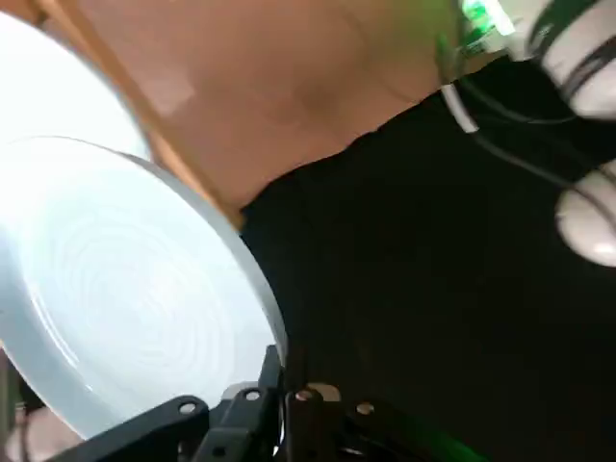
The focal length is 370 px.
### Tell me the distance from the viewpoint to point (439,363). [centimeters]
66.5

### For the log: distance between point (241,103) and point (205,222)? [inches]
19.0

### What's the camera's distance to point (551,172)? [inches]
25.7

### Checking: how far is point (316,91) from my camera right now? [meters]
0.599

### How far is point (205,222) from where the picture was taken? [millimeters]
130

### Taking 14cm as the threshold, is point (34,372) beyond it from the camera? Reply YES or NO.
YES

